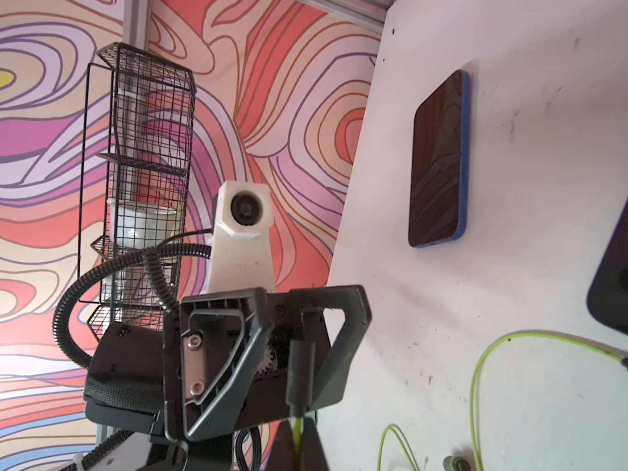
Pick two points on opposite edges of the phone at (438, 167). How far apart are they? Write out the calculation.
Actual size ≈ 15.1 cm
Opposite edges: (436, 243), (441, 84)
Apparent size = √((441 - 436)² + (243 - 84)²) = 159 px
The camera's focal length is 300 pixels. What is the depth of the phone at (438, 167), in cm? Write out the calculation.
Depth = focal length × actual size / apparent size = 300 × 15.1 / 159 = 28.5 cm
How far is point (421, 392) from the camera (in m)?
0.280
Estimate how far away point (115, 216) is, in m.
0.404
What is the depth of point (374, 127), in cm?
46.0
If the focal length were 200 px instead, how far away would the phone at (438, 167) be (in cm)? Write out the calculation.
Depth = focal length × actual size / apparent size = 200 × 15.1 / 159 = 19.0 cm
